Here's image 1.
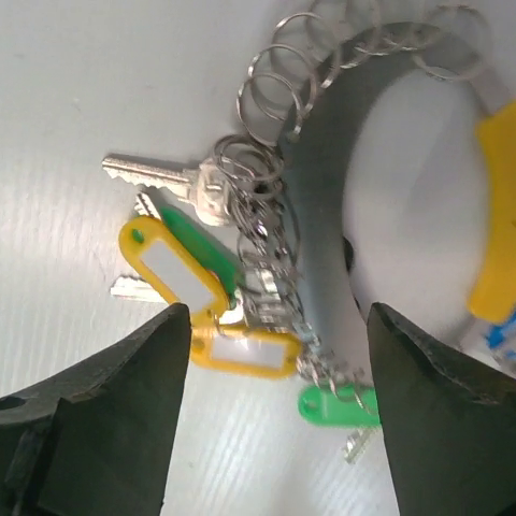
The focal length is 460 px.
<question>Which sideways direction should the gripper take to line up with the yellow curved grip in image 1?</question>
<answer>right</answer>
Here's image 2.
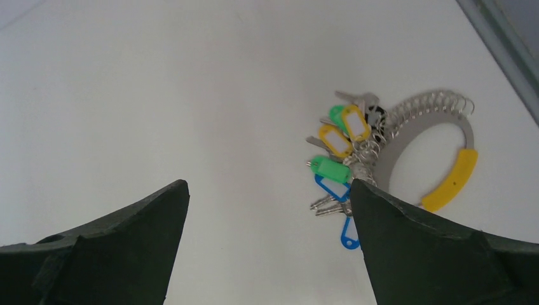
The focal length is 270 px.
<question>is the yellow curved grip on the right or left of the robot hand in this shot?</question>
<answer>right</answer>
